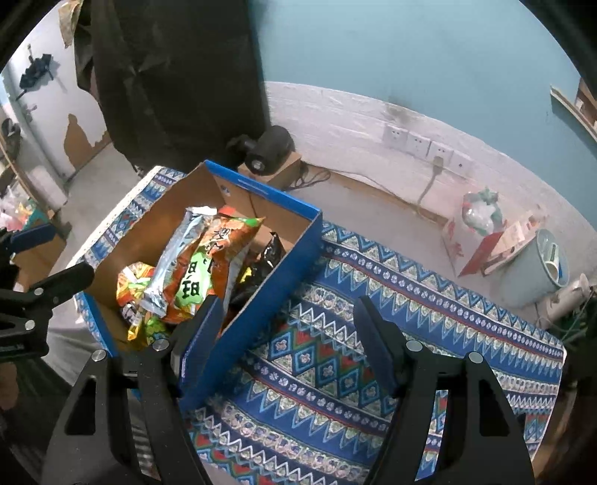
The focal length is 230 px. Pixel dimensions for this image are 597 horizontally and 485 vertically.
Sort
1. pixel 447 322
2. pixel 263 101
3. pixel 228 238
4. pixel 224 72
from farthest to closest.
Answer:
pixel 263 101 > pixel 224 72 > pixel 447 322 > pixel 228 238

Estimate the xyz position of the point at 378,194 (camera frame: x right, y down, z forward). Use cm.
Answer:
(38.9, -20.7, 93.4)

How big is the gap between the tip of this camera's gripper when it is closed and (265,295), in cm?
12.0

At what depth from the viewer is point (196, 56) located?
1.635ft

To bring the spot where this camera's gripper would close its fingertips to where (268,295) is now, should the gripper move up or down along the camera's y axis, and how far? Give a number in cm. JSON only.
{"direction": "down", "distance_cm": 2.4}

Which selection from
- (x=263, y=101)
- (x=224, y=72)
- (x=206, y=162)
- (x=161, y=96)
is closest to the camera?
(x=206, y=162)

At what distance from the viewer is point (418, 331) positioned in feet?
0.950

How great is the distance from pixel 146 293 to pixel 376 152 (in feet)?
2.845

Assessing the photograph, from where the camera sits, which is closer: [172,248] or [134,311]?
[172,248]

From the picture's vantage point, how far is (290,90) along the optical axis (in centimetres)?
78.1

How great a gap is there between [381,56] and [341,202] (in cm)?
61.5

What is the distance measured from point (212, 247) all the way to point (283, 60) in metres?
0.832

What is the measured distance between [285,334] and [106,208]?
61.62 inches

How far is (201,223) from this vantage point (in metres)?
0.285

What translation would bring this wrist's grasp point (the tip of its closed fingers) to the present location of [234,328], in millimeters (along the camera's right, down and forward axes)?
(-56, 51, 87)

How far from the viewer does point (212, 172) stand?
0.372 meters

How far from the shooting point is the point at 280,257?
0.284 metres

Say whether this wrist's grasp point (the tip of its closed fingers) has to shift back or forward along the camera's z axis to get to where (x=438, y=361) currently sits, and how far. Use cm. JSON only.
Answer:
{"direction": "back", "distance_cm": 7.0}

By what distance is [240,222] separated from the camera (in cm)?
26.1

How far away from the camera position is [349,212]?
3.010ft

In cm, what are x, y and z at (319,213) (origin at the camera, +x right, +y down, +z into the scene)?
(3.6, -3.4, 27.0)

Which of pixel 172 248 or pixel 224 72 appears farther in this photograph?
pixel 224 72

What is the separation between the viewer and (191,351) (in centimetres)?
7.0

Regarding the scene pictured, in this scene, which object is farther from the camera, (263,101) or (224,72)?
(263,101)

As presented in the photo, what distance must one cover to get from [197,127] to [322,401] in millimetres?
821

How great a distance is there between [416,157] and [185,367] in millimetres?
893

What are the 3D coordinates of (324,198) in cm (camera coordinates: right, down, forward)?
(14.8, -18.5, 96.9)
